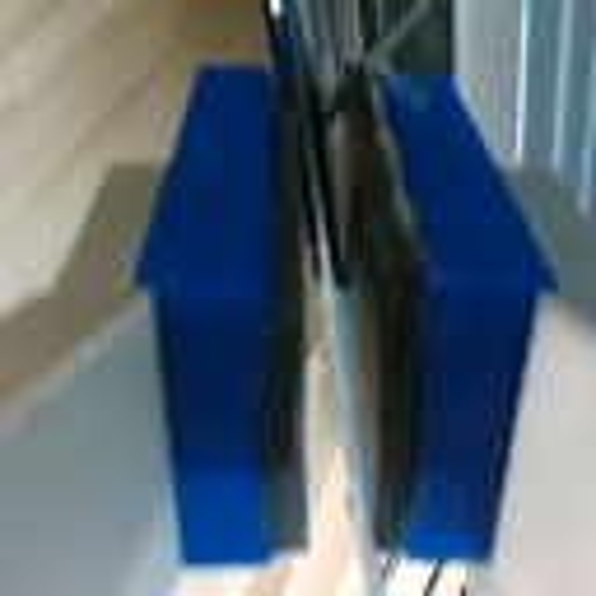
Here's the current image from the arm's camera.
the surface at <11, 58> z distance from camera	5 inches
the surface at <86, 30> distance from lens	6 inches
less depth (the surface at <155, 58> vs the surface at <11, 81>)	the surface at <11, 81>
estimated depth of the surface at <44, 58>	6 inches
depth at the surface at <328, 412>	11 inches
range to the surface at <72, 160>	6 inches
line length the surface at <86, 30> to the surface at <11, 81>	1 inch
